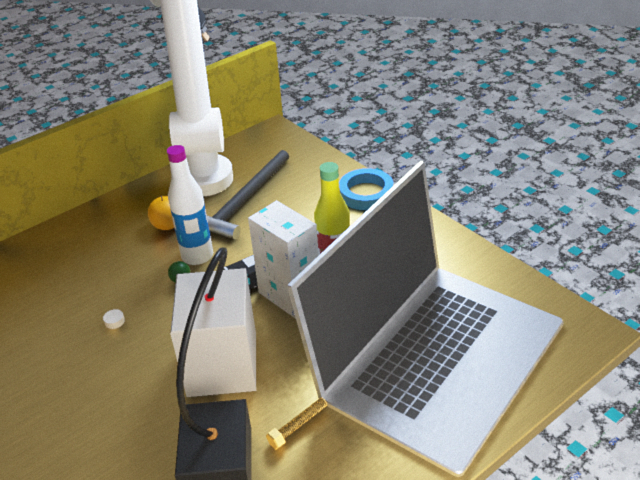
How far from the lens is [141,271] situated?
4.696 ft

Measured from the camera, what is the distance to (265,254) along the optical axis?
50.43 inches

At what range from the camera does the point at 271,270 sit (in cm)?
129.3

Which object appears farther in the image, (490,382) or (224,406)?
(490,382)

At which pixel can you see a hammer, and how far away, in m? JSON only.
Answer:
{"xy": [242, 197], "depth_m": 1.555}

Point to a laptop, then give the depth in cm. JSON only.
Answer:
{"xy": [413, 334], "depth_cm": 125.5}

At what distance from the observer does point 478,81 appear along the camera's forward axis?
11.274 ft

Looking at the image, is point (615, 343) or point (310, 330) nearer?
point (310, 330)

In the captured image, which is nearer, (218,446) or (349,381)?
(218,446)

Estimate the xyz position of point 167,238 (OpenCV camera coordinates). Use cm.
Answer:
(-29.2, -0.3, 150.2)

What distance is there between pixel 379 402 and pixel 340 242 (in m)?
0.245

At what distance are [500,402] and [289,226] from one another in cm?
41.6

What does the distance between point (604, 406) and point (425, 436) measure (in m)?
1.139

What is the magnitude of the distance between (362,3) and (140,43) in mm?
1142

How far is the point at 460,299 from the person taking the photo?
1310mm

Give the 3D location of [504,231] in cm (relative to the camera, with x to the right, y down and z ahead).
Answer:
(62.0, -2.9, 263.6)

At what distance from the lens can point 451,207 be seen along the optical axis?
2.754 metres

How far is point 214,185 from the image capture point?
1.586 m

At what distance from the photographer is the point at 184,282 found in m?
1.186
